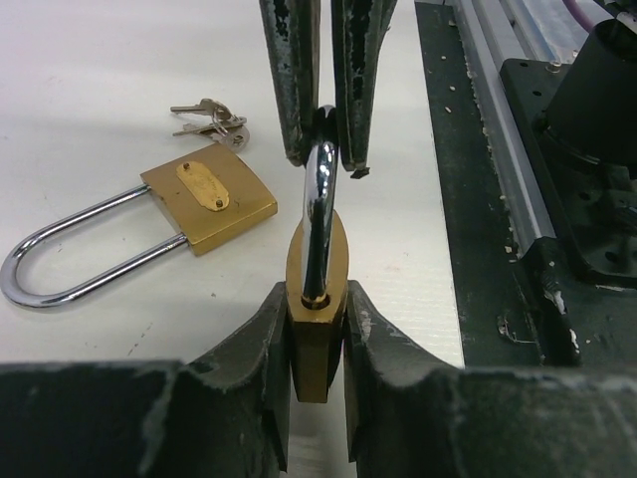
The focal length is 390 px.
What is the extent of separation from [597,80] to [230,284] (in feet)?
0.67

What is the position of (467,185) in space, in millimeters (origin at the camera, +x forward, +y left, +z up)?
(243, -90, 33)

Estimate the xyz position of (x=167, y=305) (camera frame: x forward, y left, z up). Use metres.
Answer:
(0.162, 0.066, -0.028)

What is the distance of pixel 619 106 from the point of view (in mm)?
186

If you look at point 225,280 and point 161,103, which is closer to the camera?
point 225,280

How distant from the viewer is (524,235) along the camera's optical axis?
0.21 metres

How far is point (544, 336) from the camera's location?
176 millimetres

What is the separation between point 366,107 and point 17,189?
0.21m

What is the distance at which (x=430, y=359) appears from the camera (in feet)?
0.25

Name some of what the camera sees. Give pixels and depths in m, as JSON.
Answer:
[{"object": "small padlock", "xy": [317, 269], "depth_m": 0.089}, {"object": "loose long-shackle brass padlock", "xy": [209, 199], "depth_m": 0.182}]

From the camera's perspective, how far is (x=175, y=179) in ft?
0.62

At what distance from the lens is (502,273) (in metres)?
0.20

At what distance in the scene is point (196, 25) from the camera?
0.32 metres

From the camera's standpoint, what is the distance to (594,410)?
3.2cm

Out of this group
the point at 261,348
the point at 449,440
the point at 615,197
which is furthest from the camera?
the point at 615,197

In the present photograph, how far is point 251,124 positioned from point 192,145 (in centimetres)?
3.9

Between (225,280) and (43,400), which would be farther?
(225,280)

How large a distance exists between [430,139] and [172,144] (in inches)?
6.17
